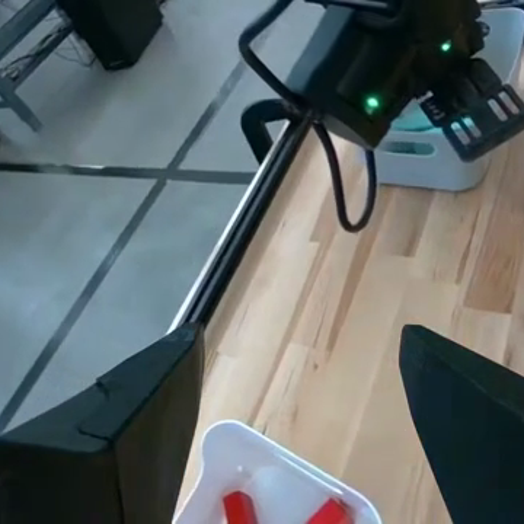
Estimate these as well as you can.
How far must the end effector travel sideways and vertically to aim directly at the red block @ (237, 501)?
3.3 centimetres to the left, 22.5 centimetres down
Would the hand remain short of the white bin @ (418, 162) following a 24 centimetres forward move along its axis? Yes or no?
yes
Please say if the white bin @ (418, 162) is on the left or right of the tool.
right
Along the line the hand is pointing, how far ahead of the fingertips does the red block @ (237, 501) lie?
around 17.0 centimetres
